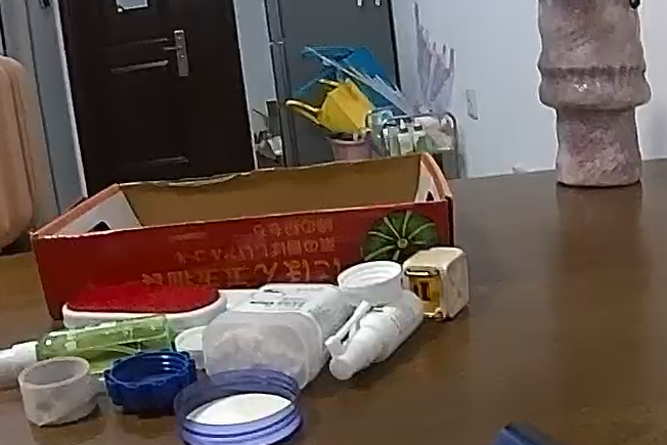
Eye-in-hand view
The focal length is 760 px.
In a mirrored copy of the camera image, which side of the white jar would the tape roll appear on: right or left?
right
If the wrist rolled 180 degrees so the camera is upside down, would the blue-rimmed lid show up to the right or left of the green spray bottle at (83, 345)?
left
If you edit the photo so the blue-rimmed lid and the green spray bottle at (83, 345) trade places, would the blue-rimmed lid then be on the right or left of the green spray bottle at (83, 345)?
left
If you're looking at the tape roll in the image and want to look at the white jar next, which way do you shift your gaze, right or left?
right
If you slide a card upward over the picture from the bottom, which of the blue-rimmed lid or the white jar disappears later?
the white jar
